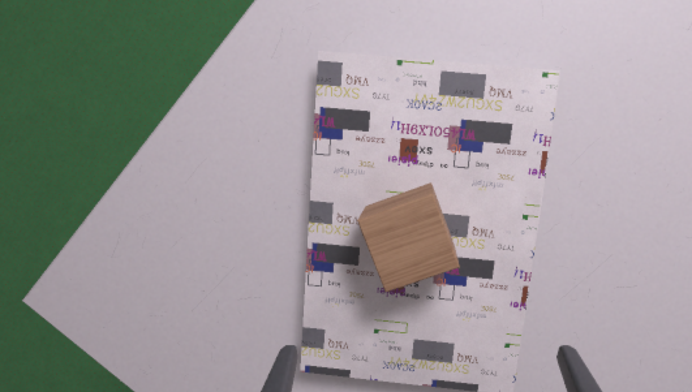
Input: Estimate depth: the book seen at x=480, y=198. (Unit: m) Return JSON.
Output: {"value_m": 0.325}
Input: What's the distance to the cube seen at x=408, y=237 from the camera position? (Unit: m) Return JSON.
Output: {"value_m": 0.289}
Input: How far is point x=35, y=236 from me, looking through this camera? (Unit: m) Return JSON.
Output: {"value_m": 1.468}
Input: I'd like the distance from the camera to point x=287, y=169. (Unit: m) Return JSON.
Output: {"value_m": 0.360}
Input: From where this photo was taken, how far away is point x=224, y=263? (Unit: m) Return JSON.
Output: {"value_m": 0.379}
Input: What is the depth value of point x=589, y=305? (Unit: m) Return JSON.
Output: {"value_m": 0.344}
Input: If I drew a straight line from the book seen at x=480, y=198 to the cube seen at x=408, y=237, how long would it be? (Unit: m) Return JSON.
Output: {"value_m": 0.067}
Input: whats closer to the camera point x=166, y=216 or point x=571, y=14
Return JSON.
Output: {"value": "point x=571, y=14"}
